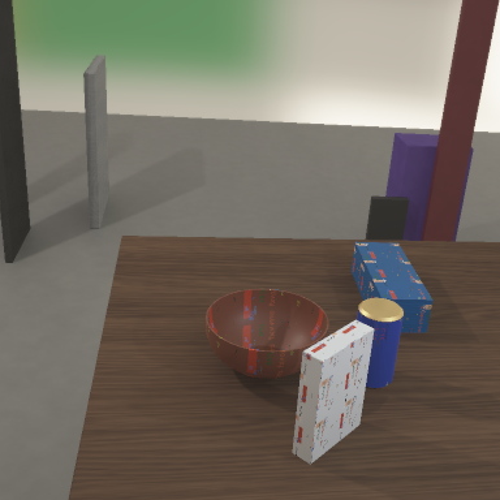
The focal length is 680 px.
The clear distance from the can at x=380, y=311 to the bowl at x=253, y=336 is 0.040 meters.
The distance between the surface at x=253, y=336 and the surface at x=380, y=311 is 0.230 meters.
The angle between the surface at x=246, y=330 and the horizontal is 42°.
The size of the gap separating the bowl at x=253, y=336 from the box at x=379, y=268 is 0.126 meters.
